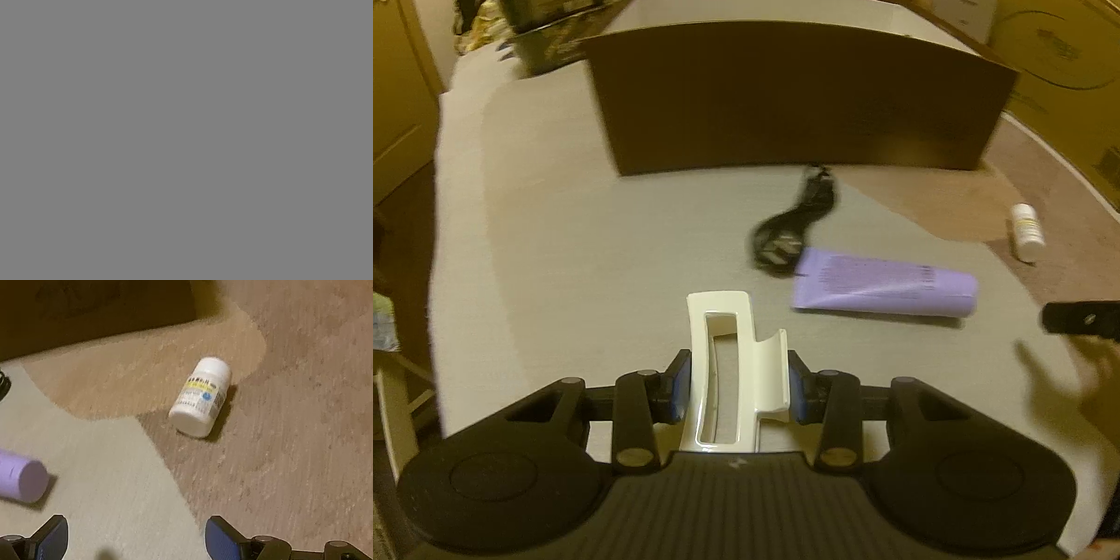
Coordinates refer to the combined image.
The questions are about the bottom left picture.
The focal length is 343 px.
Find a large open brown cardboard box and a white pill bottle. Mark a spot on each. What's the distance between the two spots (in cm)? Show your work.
Large open brown cardboard box: pixel (46, 293), depth ≈ 24.6 cm
White pill bottle: pixel (200, 396), depth ≈ 19.8 cm
Gap in the image plane ≈ 14.0 cm
Depth gap = 24.6 - 19.8 = 4.8 cm
Straight-line distance = sqrt(gap in the image plane^2 + depth gap^2) = sqrt(14.0^2 + 4.8^2) = 14.8 cm
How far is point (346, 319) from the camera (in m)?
0.229
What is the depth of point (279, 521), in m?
0.171
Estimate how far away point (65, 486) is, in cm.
22.1
